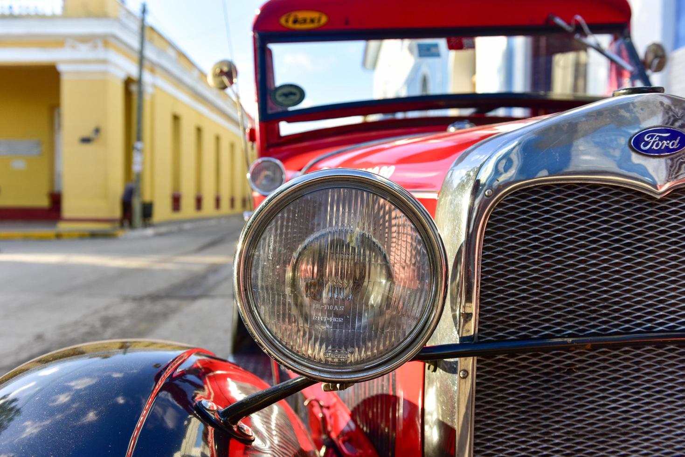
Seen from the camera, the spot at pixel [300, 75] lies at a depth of 172.0 centimetres.
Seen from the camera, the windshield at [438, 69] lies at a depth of 172.6 centimetres.
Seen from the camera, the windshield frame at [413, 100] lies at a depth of 166.8 centimetres.
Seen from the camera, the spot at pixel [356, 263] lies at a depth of 93.1 centimetres.
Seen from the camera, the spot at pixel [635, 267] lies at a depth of 98.4 centimetres.
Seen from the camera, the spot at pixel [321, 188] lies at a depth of 93.0 centimetres.
